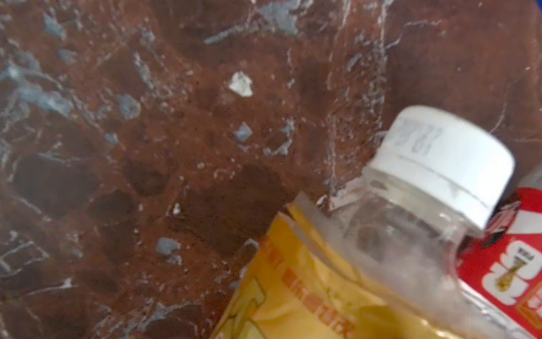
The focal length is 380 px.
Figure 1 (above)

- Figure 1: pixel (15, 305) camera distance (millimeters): 108
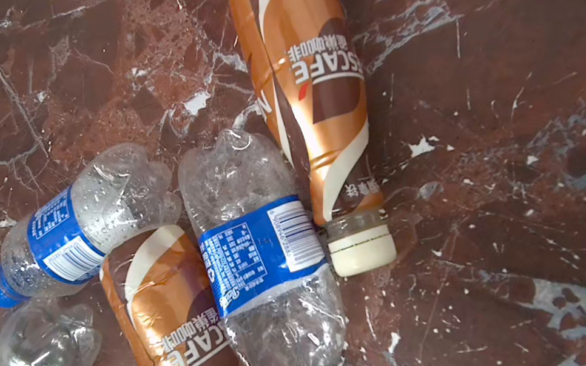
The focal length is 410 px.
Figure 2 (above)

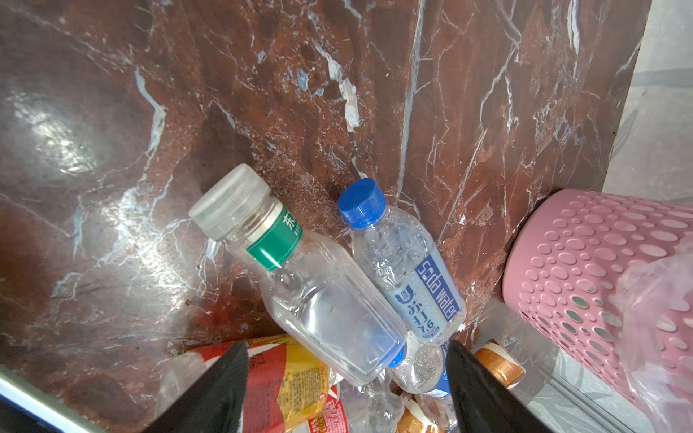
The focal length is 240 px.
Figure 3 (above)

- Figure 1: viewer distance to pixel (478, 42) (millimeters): 118
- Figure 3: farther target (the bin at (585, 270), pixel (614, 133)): pixel (614, 133)
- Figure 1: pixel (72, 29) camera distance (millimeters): 100
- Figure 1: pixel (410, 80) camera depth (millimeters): 116
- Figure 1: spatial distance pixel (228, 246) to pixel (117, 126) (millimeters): 43
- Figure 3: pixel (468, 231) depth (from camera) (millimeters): 288
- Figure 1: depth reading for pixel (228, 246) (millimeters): 116
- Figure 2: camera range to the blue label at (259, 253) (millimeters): 207
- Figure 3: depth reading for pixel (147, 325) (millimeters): 155
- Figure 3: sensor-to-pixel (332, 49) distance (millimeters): 155
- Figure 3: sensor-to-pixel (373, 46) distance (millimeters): 166
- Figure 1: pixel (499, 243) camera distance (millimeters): 100
